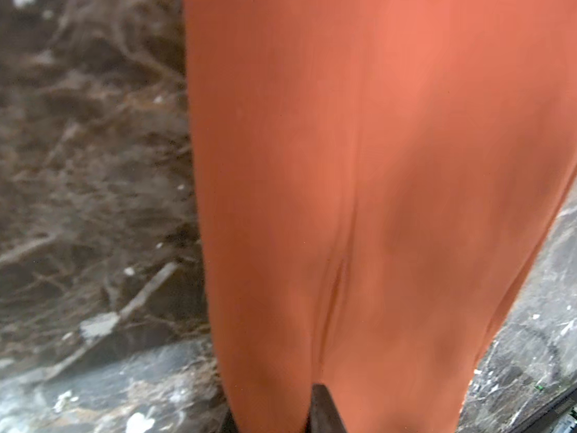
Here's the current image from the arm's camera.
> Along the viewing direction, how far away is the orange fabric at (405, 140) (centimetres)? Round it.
10 cm
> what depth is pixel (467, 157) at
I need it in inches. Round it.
5 in
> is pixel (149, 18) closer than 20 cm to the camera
yes
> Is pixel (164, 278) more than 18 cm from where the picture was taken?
no
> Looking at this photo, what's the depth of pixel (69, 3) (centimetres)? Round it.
6 cm
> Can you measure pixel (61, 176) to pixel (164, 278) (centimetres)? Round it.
4 cm
